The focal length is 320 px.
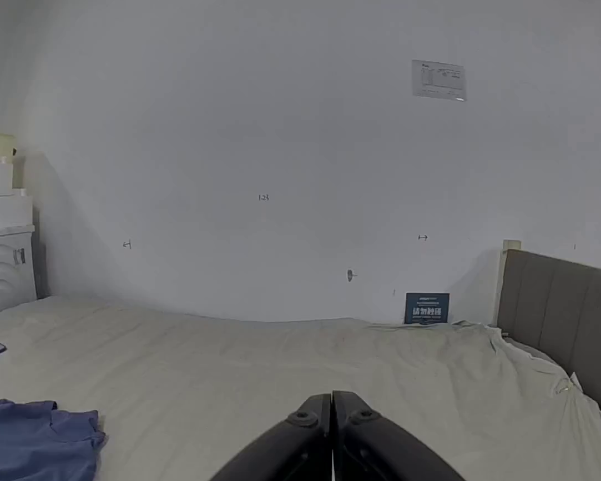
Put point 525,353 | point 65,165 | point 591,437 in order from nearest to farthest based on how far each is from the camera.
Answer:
point 591,437 < point 525,353 < point 65,165

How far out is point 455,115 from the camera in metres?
1.09

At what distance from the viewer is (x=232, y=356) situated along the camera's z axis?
829mm

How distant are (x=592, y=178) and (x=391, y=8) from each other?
1.19m

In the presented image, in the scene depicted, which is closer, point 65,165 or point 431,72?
point 431,72

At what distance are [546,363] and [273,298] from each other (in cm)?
96.8

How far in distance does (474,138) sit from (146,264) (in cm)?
146.7

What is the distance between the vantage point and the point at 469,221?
43.67 inches

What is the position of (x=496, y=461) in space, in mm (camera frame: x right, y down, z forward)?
(314, 364, 362)

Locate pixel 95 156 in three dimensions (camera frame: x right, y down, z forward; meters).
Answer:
(-0.996, -0.411, 1.303)

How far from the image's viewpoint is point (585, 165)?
1.00 meters

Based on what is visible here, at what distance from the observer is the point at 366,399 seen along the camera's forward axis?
1.995ft

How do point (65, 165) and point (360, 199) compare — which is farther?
point (65, 165)

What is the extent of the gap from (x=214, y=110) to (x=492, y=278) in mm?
1326

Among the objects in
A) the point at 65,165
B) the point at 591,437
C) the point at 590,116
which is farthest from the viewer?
the point at 65,165

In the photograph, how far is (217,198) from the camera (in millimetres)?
1233

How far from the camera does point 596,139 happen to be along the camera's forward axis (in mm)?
982

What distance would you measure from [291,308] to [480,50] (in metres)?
1.36

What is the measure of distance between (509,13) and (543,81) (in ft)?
1.23

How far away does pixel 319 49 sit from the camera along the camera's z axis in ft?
3.73

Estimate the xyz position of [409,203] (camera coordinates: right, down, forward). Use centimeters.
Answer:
(40.8, -14.5, 113.8)

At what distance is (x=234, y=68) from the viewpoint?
46.70 inches
